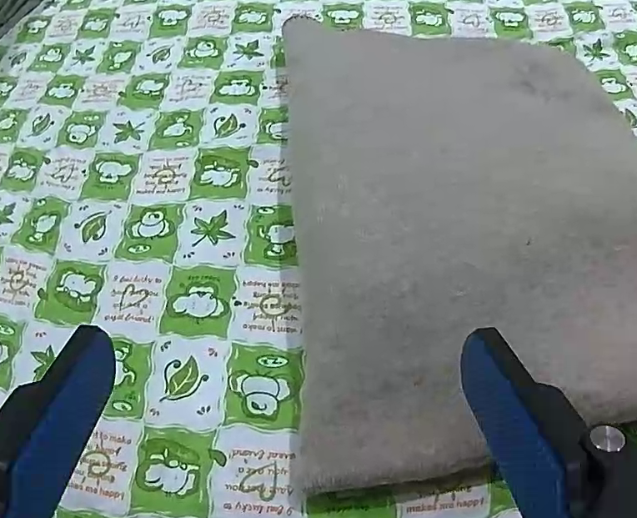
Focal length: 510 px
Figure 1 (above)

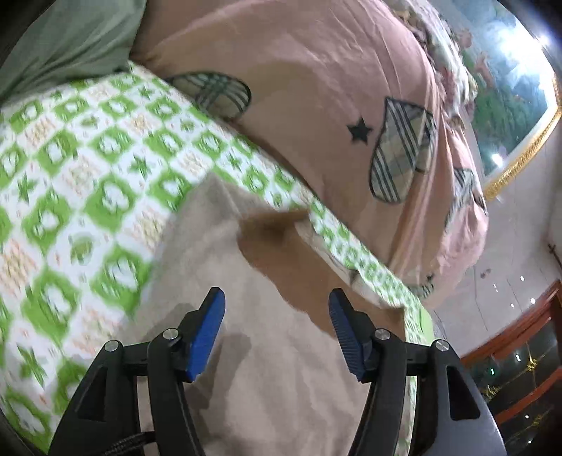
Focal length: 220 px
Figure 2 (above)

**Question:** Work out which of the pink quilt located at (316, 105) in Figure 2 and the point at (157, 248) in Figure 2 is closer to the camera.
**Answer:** point at (157, 248) in Figure 2

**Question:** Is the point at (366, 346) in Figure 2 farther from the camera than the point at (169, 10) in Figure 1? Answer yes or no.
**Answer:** No

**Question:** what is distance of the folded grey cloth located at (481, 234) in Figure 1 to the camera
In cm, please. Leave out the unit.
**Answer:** 23.2

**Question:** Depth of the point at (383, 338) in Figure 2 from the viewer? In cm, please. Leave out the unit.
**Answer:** 6.8

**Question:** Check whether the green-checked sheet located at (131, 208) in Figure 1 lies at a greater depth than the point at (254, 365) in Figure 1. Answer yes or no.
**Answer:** Yes

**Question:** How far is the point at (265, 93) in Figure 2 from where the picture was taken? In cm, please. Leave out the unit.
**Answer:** 25.7

